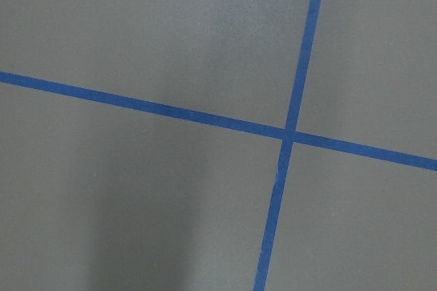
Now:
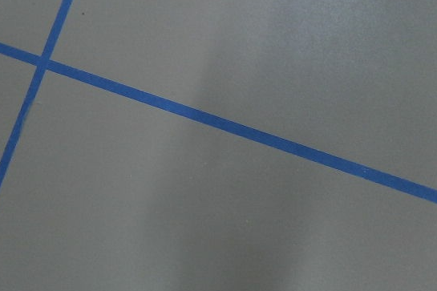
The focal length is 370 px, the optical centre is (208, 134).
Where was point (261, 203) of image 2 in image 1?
[107, 156]
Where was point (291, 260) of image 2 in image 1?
[138, 203]
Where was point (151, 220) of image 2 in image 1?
[6, 188]
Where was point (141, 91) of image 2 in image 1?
out of view
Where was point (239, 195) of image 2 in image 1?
[86, 152]
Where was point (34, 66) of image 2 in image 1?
out of view
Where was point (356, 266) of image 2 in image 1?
[194, 198]
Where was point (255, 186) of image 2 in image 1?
[99, 142]
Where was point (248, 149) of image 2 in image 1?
[90, 109]
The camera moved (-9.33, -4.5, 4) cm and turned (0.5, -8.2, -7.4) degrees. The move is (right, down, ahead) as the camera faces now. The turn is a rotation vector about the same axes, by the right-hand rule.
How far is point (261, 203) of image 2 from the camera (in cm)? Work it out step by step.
Same point in image 1: (107, 156)
Lens distortion: small
With the camera's turn undone = (107, 156) rotated by (-0.5, 8.2, 7.4) degrees = (160, 149)
Shift in x = 160 - 261 = -101 px
Pixels from centre = 160 - 208 = -48 px
Depth = (focal length · move right - pixels from centre · move ahead) / shift = (370 · (-9.33) - (-48) · 4) / (-101) = (-3452.1 - (-192)) / (-101) = -3260.1 / (-101) = 32.3 cm
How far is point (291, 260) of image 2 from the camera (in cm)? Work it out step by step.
Same point in image 1: (138, 203)
Lens distortion: small
With the camera's turn undone = (138, 203) rotated by (-0.5, 8.2, 7.4) degrees = (183, 199)
Shift in x = 183 - 291 = -108 px
Pixels from centre = 183 - 208 = -25 px
Depth = (focal length · move right - pixels from centre · move ahead) / shift = (370 · (-9.33) - (-25) · 4) / (-108) = (-3452.1 - (-100)) / (-108) = -3352.1 / (-108) = 31.0 cm
